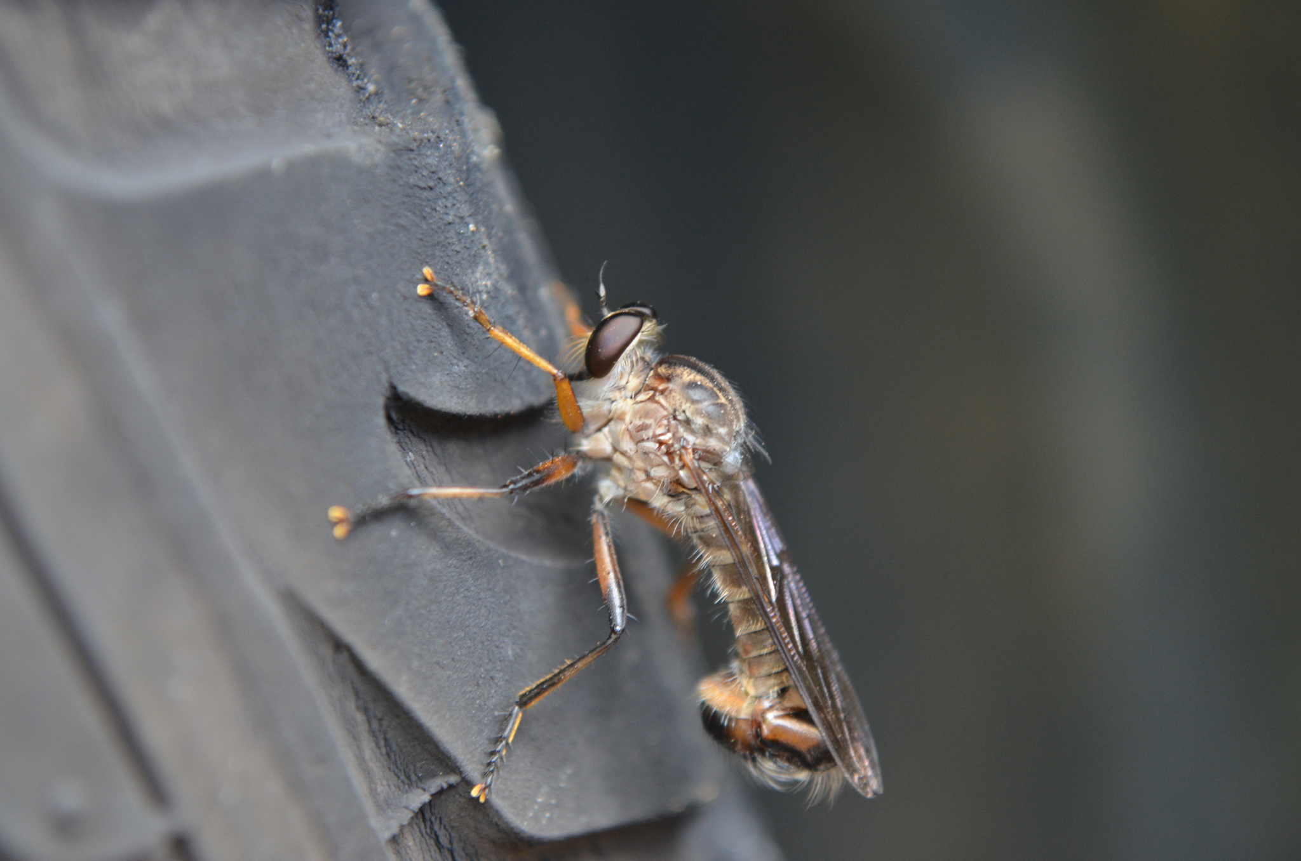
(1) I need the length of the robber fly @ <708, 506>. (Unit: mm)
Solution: 20
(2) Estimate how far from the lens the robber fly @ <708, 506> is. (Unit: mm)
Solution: 34
